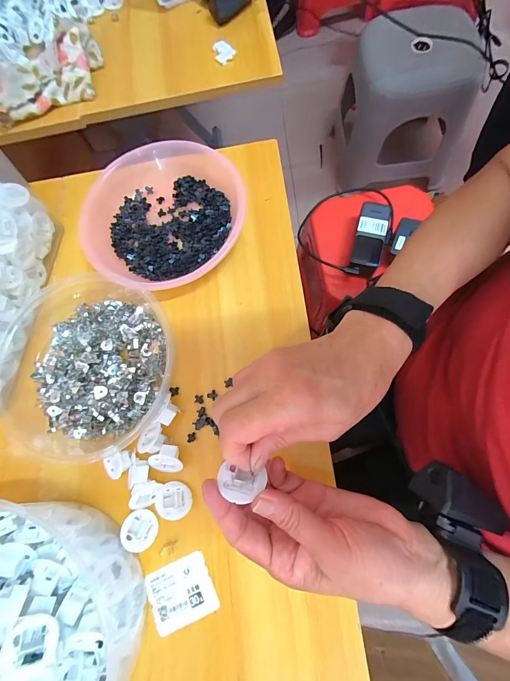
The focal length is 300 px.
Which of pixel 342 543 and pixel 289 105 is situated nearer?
pixel 342 543

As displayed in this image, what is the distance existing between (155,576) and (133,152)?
464mm

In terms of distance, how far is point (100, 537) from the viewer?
0.275 metres

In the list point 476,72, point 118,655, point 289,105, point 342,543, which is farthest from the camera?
point 289,105

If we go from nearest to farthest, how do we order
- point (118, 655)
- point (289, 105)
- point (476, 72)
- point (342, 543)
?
point (342, 543), point (118, 655), point (476, 72), point (289, 105)

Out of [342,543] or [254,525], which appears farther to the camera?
[254,525]

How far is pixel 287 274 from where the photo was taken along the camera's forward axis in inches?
14.00

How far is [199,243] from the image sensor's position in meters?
0.357

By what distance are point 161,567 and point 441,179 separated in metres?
1.103

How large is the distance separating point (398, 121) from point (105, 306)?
2.605 feet

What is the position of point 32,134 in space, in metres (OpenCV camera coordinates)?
(-0.334, -0.309, 0.458)

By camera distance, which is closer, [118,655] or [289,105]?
[118,655]

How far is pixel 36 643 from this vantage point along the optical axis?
218 millimetres

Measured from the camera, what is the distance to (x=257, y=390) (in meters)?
0.188

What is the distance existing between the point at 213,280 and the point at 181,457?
7.74 inches

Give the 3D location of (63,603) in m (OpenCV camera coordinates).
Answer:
(-0.150, 0.205, 0.238)

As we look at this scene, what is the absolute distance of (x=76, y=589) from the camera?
0.244m

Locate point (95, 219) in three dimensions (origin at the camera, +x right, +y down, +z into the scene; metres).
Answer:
(-0.195, -0.147, 0.371)

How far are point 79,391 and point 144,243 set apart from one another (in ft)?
0.614

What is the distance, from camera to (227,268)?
1.189ft

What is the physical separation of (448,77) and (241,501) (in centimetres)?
95.3

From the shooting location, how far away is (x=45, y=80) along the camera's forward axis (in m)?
0.432

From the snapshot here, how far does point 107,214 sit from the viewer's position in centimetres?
38.1
